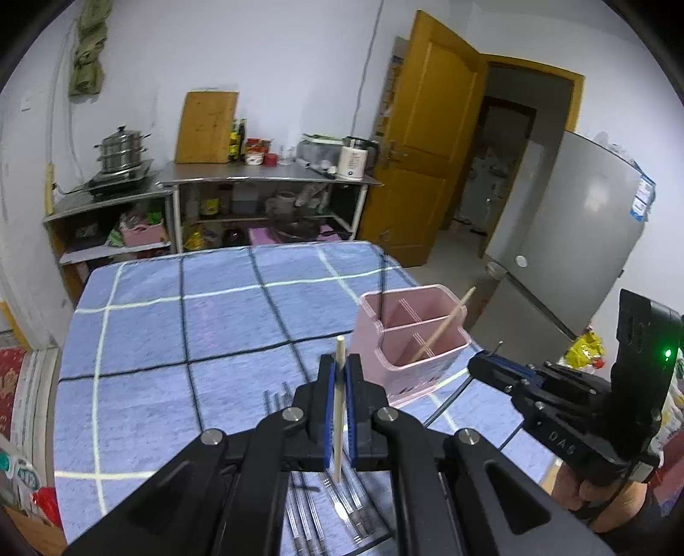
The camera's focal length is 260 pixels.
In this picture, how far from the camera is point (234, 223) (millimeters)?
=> Looks like 1522 mm.
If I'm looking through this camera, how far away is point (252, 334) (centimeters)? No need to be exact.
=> Roughly 40 cm.
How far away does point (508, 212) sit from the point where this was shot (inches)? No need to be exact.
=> Point (508, 212) sits about 97 in away.
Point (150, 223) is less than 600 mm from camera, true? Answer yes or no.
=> No
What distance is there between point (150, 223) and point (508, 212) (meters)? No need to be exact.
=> My estimate is 3.25 m.
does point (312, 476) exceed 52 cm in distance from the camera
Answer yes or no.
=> No
